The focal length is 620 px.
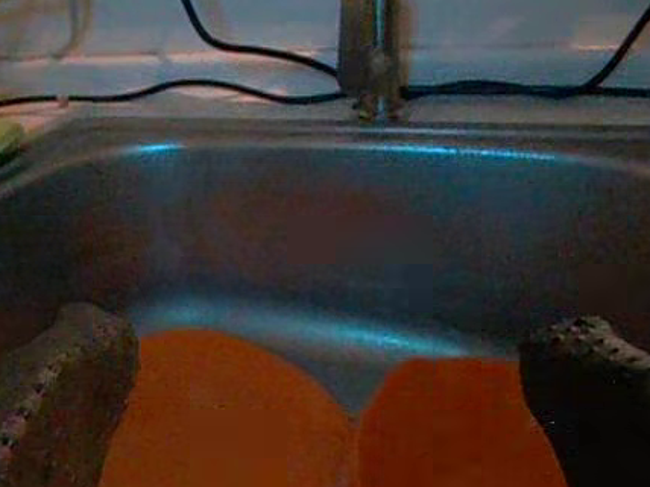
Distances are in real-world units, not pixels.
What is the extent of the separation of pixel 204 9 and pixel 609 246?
0.355 meters

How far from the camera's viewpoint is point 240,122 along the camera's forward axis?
1.561 feet

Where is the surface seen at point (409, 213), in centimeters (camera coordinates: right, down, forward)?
(5.9, -2.1, 43.9)

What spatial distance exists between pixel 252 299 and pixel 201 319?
4.7cm

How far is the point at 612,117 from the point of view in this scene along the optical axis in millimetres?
427

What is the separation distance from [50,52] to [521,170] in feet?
1.429

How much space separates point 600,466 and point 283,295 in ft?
1.364

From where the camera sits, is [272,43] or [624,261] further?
[272,43]

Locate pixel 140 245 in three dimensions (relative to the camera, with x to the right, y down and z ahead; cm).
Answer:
(-14.7, 0.1, 48.1)

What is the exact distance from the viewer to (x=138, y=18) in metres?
0.526

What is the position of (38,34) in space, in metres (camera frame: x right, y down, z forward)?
(-0.263, -0.192, 0.557)

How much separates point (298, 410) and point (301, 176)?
0.168m

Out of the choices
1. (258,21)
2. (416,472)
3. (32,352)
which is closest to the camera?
(32,352)

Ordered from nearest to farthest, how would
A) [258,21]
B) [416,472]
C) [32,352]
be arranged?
[32,352] < [416,472] < [258,21]

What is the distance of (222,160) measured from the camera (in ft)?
1.506

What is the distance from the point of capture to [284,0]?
19.10 inches

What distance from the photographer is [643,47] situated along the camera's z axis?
0.446 meters

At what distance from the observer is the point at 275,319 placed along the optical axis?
1.620 feet

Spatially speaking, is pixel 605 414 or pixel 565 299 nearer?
pixel 605 414

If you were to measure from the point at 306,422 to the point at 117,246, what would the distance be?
0.664 ft

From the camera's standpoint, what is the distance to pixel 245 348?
18.54 inches

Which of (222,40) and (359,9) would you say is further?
(222,40)

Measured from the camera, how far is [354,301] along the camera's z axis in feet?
1.570
